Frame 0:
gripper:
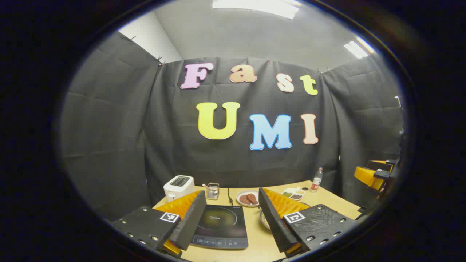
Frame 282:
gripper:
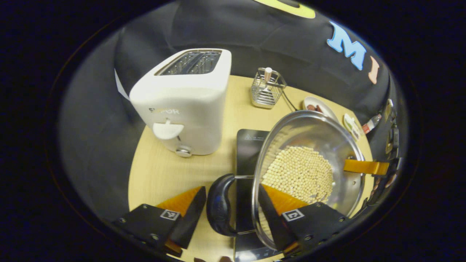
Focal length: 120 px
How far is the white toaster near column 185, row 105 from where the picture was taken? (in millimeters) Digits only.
107
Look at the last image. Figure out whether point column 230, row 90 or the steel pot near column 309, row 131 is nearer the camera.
steel pot near column 309, row 131
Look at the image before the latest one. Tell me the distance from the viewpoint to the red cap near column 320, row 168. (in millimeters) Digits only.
680
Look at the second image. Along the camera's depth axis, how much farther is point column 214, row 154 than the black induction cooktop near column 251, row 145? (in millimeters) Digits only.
36
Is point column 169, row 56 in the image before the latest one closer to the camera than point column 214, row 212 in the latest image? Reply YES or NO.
NO
